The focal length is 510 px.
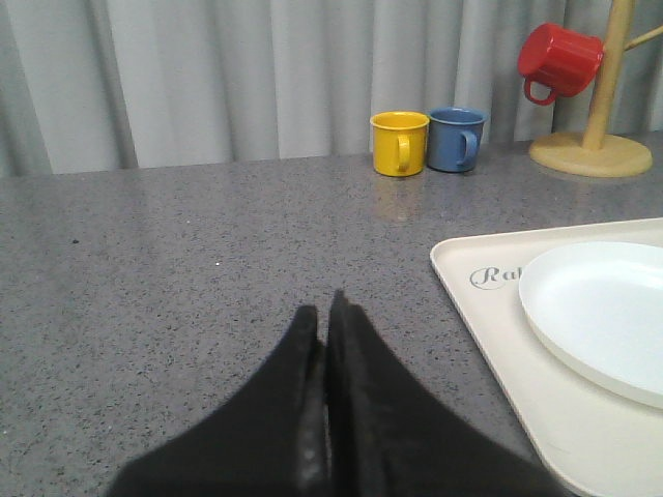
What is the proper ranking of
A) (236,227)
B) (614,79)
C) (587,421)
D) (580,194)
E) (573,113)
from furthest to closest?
(573,113) → (614,79) → (580,194) → (236,227) → (587,421)

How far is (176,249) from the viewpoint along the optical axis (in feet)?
1.690

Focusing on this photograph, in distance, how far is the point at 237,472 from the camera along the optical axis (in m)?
0.058

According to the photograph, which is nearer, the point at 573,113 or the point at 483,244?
the point at 483,244

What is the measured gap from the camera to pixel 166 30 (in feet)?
2.104

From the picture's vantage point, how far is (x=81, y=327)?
40.7 centimetres

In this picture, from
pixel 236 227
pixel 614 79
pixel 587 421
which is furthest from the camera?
pixel 614 79

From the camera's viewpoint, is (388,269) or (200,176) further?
(200,176)

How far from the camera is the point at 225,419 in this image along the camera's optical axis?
7.1cm

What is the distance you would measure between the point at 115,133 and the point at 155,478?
724mm

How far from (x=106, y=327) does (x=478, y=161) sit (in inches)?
20.10

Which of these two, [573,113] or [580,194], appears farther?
[573,113]

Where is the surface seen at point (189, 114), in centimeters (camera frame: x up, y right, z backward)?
(15.1, -19.5, -69.2)

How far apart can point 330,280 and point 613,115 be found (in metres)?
0.570

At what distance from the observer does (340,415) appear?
9.3 centimetres

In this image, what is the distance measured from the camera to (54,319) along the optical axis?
1.370ft

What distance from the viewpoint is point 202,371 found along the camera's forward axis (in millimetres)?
359

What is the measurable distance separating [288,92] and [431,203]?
0.845 feet

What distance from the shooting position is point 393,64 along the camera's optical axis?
0.691m

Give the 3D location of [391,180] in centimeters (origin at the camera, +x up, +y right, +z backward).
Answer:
(5.8, 7.6, -65.4)

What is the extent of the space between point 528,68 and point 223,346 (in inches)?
19.22

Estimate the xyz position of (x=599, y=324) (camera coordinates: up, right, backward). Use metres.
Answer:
(-0.074, 0.200, -0.384)

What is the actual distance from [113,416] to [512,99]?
661 millimetres
